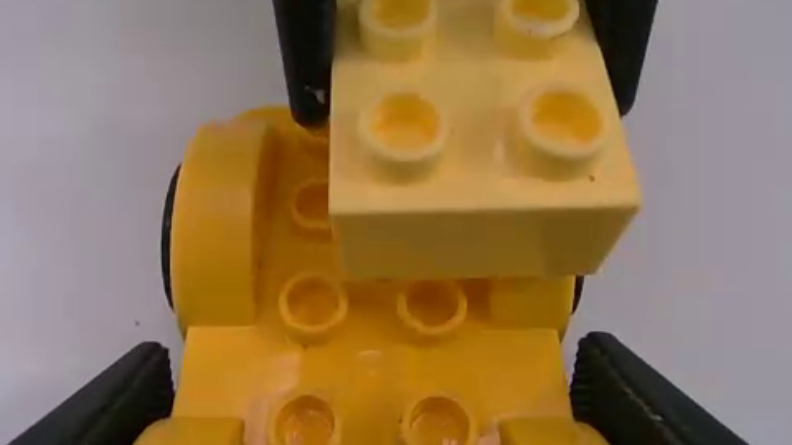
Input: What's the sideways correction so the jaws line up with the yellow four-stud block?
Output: 1.3 centimetres to the right
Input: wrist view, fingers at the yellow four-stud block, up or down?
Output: Up
